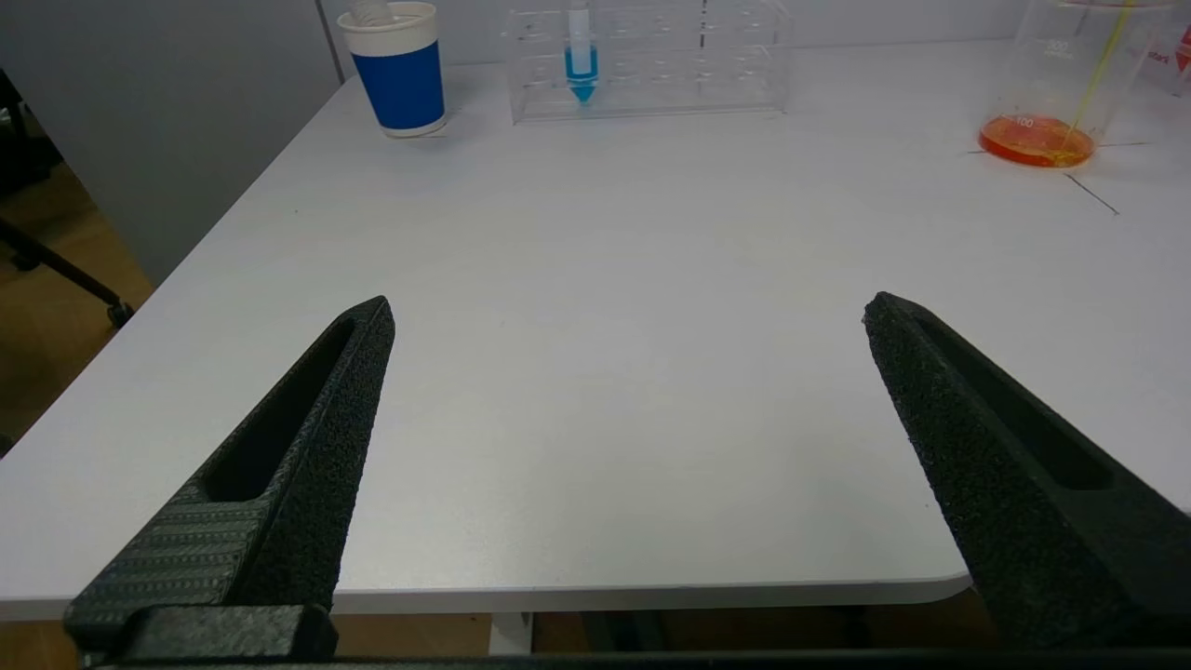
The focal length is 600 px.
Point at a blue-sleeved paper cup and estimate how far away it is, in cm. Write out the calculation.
Location: (394, 49)
Opposite edges: (359, 73), (439, 65)
Span in pixels = sqrt((439 - 359)**2 + (73 - 65)**2) = 80 px
Real span ~ 6.4 cm
Depth = focal length * real span / span in pixels = 600 * 6.4 / 80 = 48.0 cm
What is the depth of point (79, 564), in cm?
23.3
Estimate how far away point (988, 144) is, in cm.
44.3
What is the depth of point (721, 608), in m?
0.221
